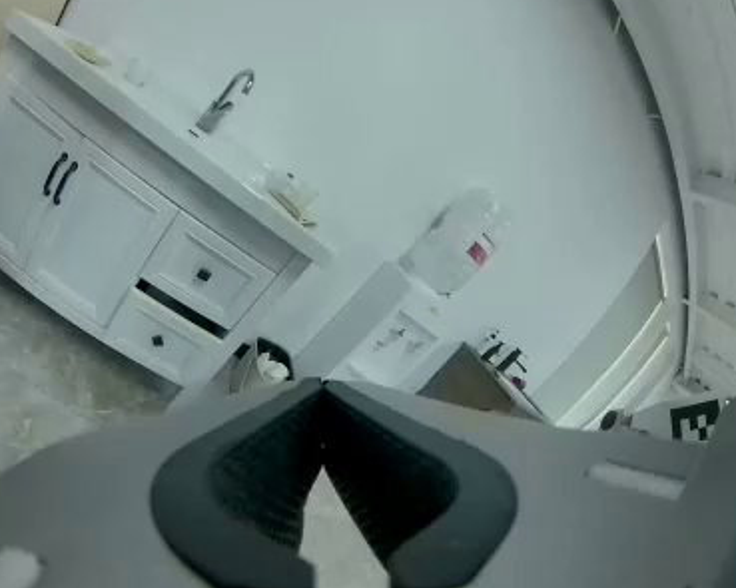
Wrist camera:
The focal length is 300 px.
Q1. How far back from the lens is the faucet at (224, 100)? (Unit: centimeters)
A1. Approximately 77.7cm

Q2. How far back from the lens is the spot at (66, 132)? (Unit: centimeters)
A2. Approximately 40.3cm

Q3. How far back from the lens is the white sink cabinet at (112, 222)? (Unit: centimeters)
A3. Approximately 54.3cm

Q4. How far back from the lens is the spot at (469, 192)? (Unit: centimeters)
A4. Approximately 122.9cm

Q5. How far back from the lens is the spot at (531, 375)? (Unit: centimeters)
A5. Approximately 218.1cm

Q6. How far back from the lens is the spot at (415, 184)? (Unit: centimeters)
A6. Approximately 119.8cm

